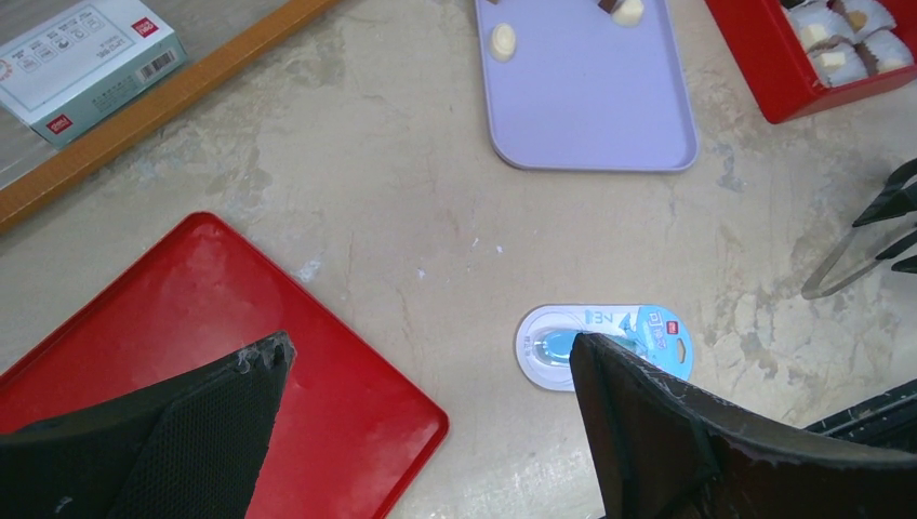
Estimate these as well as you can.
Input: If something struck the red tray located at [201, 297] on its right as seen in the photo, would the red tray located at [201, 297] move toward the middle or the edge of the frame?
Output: The edge
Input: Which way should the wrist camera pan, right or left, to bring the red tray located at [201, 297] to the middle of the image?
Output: Left
